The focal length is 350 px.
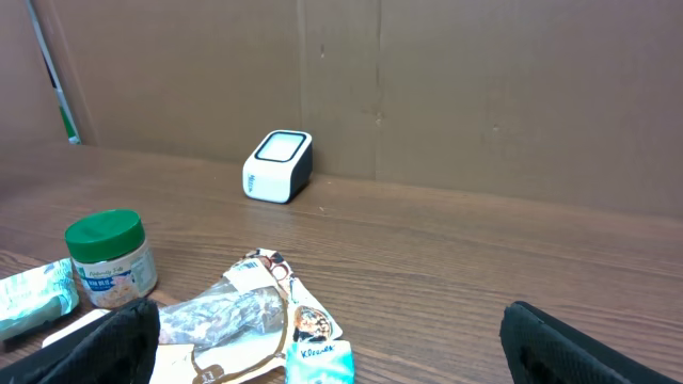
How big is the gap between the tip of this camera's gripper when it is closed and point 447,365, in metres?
0.25

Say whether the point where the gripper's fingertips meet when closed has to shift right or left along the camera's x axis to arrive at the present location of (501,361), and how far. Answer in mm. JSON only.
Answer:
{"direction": "right", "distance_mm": 141}

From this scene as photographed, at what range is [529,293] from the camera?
0.37 meters

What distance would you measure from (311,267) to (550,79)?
433mm

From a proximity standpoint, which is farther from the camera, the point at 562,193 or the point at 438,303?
the point at 562,193

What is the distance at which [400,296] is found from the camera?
0.37m

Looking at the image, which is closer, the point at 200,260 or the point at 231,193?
the point at 200,260

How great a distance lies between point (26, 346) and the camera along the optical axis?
0.32 meters

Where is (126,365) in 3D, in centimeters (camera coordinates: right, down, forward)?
(-5.0, 4.1, 8.0)

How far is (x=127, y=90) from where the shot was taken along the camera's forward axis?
0.79m

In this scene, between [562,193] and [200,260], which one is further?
[562,193]

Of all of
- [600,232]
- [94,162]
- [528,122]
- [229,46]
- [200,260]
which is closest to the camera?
[200,260]

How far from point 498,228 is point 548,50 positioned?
0.860ft

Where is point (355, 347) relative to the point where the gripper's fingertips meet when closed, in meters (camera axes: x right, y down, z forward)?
(0.016, 0.107, 0.218)

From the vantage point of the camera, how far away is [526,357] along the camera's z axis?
8.5 centimetres

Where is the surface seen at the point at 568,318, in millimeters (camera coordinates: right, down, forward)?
(227, 126, 339)

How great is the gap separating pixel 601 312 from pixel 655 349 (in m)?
0.05

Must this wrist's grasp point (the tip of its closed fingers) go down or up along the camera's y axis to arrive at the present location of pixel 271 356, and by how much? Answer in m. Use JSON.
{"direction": "down", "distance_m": 0.106}

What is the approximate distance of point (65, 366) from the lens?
6.1 centimetres

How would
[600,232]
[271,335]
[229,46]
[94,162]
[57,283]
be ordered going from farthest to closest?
[94,162] → [229,46] → [600,232] → [57,283] → [271,335]

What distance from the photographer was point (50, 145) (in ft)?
2.92

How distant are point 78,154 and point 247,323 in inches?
30.49

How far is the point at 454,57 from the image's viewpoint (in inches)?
20.85

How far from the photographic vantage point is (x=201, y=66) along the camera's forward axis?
0.69 metres

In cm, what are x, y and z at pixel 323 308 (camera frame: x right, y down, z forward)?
(-1.5, 12.1, 35.5)

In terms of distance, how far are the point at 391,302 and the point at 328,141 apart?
37.5 cm

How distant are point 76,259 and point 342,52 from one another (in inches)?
18.52
